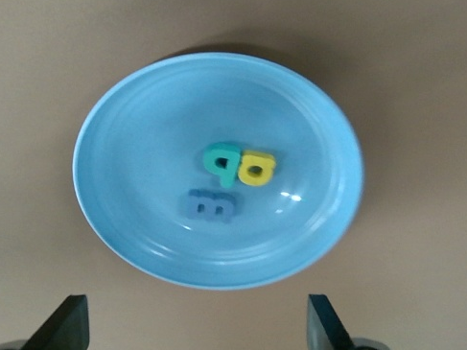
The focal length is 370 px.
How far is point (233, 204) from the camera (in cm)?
28.0
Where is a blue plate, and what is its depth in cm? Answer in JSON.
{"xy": [144, 182], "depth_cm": 27.4}
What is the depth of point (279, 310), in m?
0.359
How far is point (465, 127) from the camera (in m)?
0.253
